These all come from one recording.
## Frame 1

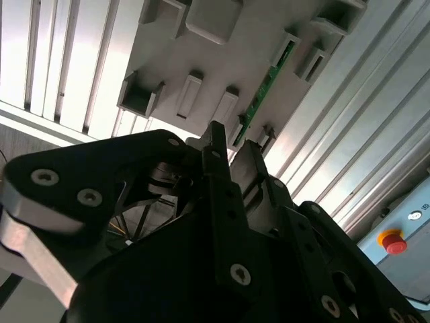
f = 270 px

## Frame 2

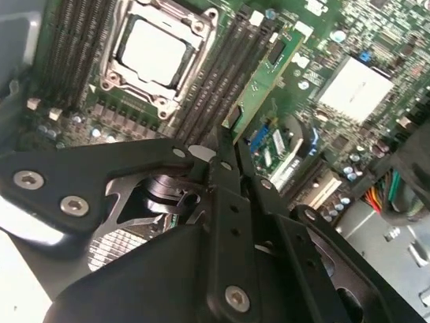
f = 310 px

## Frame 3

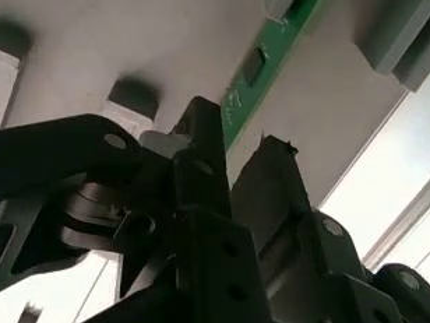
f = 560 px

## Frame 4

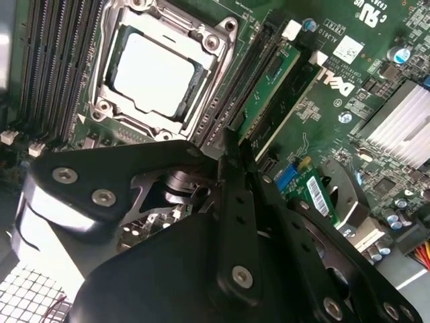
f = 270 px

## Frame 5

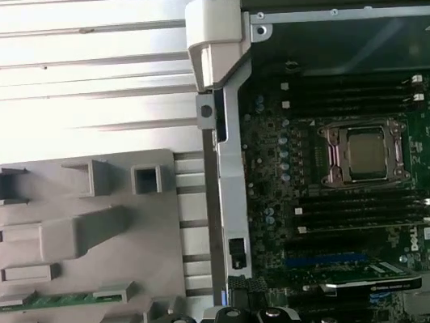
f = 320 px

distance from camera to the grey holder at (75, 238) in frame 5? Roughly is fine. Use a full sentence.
From the lens, the grey holder at (75, 238) in frame 5 is about 9 in away.
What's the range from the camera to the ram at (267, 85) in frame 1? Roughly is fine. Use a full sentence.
The distance between the lens and the ram at (267, 85) in frame 1 is 12 in.
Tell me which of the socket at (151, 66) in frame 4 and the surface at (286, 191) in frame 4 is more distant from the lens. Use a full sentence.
As for the socket at (151, 66) in frame 4 and the surface at (286, 191) in frame 4, the farther away is the surface at (286, 191) in frame 4.
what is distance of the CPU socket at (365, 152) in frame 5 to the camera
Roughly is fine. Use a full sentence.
From the lens, the CPU socket at (365, 152) in frame 5 is about 14 in away.
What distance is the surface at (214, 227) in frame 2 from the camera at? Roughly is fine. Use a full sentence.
In camera coordinates, the surface at (214, 227) in frame 2 has a depth of 3 in.
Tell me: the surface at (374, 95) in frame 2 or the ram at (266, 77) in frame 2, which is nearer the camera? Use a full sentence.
For the surface at (374, 95) in frame 2 versus the ram at (266, 77) in frame 2, closer to the camera is the ram at (266, 77) in frame 2.
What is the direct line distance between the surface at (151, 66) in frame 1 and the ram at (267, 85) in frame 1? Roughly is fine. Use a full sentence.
The distance of the surface at (151, 66) in frame 1 from the ram at (267, 85) in frame 1 is about 5 in.
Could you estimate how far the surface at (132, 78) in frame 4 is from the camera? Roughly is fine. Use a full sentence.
The depth of the surface at (132, 78) in frame 4 is 7 in.
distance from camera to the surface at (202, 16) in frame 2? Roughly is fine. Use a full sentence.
The surface at (202, 16) in frame 2 has a depth from the camera of 9 in.
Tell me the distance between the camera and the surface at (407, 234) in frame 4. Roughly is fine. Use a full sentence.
The camera is separated from the surface at (407, 234) in frame 4 by 8 in.
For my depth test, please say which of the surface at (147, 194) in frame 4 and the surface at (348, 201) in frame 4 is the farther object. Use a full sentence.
Of the surface at (147, 194) in frame 4 and the surface at (348, 201) in frame 4, the one with the larger depth is the surface at (348, 201) in frame 4.
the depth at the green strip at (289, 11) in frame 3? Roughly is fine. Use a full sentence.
The camera is separated from the green strip at (289, 11) in frame 3 by 6 in.
